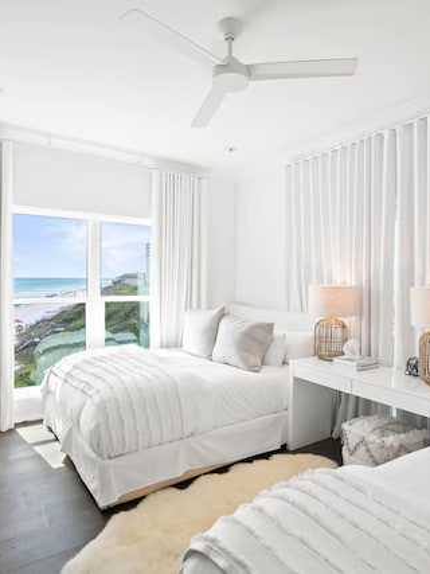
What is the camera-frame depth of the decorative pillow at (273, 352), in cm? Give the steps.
Edges: (278, 332), (273, 366)
Real size parallel to the image plane ≈ 30.3 cm
Size in pixels = √((278 − 273)² + (366 − 332)²) = 34 px
Focal length ≈ 380 px
Depth = focal length × real size / size in pixels = 380 × 30.3 / 34 = 338.6 cm
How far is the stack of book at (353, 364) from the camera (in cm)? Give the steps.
Edges: (332, 363), (379, 363)
Real size parallel to the image plane ≈ 34.5 cm
Size in pixels = 379 − 332 = 47 px
Depth = focal length × real size / size in pixels = 380 × 34.5 / 47 = 278.9 cm
